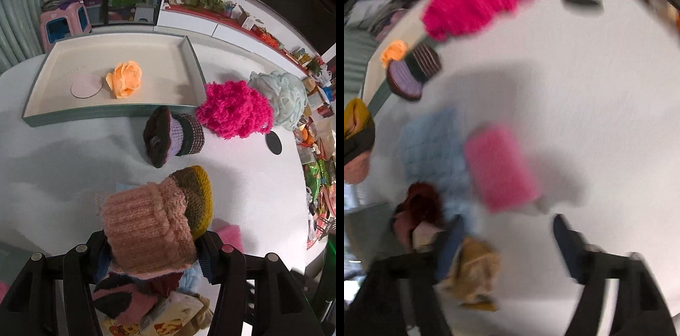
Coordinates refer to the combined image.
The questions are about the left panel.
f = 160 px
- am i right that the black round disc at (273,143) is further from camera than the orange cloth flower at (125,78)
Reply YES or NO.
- YES
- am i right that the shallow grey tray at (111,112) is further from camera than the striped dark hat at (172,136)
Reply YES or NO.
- YES
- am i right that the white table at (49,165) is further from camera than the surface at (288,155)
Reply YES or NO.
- NO
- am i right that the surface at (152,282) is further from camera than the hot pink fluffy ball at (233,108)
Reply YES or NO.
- NO
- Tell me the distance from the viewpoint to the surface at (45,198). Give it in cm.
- The depth is 17.4 centimetres.
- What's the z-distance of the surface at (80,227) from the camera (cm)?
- Roughly 17.9 centimetres from the viewpoint.
